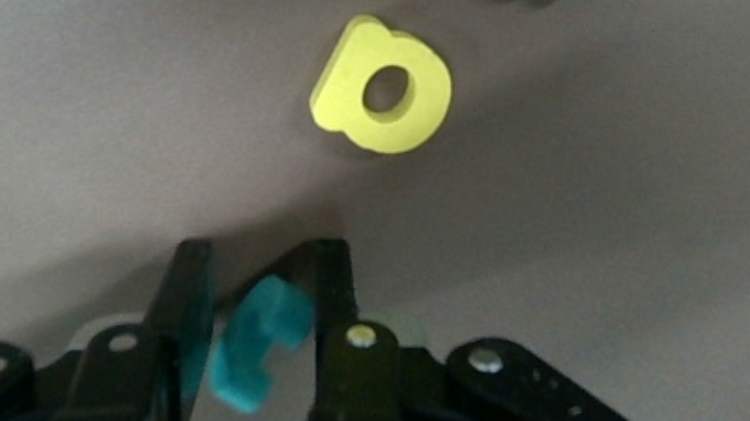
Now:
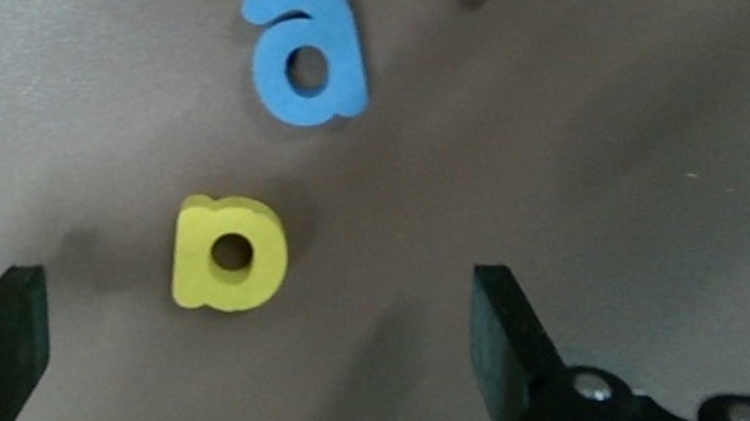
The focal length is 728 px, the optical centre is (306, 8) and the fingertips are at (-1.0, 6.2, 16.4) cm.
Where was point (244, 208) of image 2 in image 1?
[424, 46]
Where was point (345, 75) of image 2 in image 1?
out of view
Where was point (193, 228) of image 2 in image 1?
[364, 46]
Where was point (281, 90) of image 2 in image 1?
out of view
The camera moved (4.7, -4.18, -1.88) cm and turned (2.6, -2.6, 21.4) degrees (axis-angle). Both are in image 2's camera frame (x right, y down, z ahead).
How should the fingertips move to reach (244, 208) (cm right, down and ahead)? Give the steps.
In image 1: (424, 46)
Lens distortion: small
With the camera's turn undone = (424, 46) rotated by (-2.6, 2.6, -21.4) degrees = (470, 27)
Shift in x = 470 - 244 = 226 px
Pixels from centre = 470 - 306 = 164 px
Depth = (focal length * move right - pixels from centre * move ahead) / shift = (728 * 4.7 - 164 * (-1.88)) / 226 = (3421.6 - (-308.32)) / 226 = 3729.92 / 226 = 16.5 cm
Right of the camera = (x - centre x) * depth / focal length = (244 - 306) * 16.5 / 728 = -1.4 cm
Down from the camera = (y - centre y) * depth / focal length = (208 - 8) * 16.5 / 728 = 4.5 cm
Offset = (right, down, depth) - fingertips = (-1.4, 4.5, 16.5) - (-1.0, 6.2, 16.4) = (-0.4, -1.7, 0.1) cm
Is that point where the fingertips would close? maybe
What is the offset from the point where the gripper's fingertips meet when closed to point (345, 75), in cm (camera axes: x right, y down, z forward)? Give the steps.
In image 1: out of view, so can't triangulate
Depth ≈ 16.3 cm
Right of the camera = (x - centre x) * depth / focal length = (345 - 306) * 16.3 / 728 = 0.9 cm
Down from the camera = (y - centre y) * depth / focal length = (75 - 8) * 16.3 / 728 = 1.5 cm
Offset = (right, down, depth) - fingertips = (0.9, 1.5, 16.3) - (-1.0, 6.2, 16.4) = (1.9, -4.7, -0.1) cm
Is that point where the fingertips would close? no
